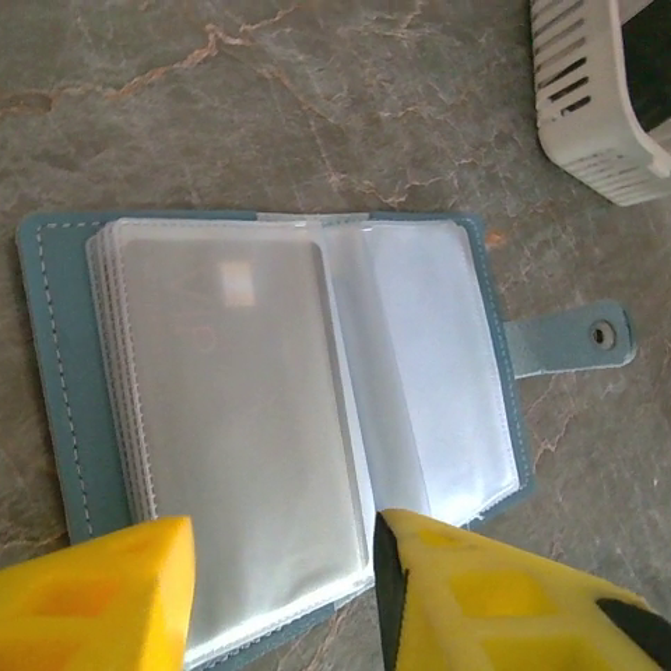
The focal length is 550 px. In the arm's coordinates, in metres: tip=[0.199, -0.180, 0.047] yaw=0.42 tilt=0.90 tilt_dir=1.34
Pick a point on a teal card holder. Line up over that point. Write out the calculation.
Teal card holder: at (55, 378)
Where the gripper would land: (208, 526)
Error right in the image: about -0.032 m
Error up in the image: about 0.030 m
Image right, in the arm's axes = (cos(yaw), sin(yaw)) = (cos(0.42), sin(0.42)) = (0.913, 0.408)
Image up, in the arm's axes = (-sin(yaw), cos(yaw)) = (-0.408, 0.913)
Move = error right * image right + error up * image up = -0.032 * (0.913, 0.408) + 0.030 * (-0.408, 0.913) = (-0.041, 0.014) m
New position = tip + move = (0.199, -0.180) + (-0.041, 0.014) = (0.158, -0.166) m
Distance to move = sqrt((-0.041)^2 + 0.014^2) = 0.043 m
Lined up before moving (within 0.02 m)? 0.043 >= 0.02, so no
